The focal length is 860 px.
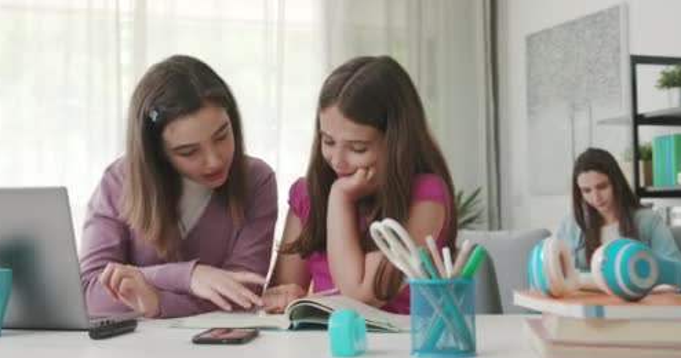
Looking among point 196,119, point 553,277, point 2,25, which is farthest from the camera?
point 2,25

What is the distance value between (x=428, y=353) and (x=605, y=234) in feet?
8.71

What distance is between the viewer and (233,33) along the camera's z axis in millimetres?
4723

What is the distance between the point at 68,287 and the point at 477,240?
5.83 feet

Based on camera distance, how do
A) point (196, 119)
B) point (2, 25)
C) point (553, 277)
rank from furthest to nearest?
point (2, 25) → point (196, 119) → point (553, 277)

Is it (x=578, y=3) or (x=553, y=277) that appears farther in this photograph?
(x=578, y=3)

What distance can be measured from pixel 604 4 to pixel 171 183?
3257 mm

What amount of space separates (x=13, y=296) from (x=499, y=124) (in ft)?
14.1

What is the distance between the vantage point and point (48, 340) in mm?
1066

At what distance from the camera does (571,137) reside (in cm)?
453

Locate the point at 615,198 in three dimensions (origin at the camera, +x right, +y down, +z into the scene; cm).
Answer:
(107, 8, 338)

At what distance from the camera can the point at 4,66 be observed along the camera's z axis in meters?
4.40

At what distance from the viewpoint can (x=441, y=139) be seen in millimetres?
5094

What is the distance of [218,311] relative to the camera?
4.74 feet

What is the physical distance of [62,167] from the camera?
4.44 metres

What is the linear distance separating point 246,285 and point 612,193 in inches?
92.4

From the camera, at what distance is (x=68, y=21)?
4.46 metres

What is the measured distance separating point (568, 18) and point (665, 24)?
2.31 ft

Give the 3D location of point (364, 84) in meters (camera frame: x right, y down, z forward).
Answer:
(0.04, -0.16, 1.43)

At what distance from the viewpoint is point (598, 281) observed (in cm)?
88

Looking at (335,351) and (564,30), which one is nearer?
(335,351)

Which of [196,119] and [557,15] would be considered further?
[557,15]

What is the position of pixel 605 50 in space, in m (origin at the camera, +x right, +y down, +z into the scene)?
(1.30, -0.63, 4.27)
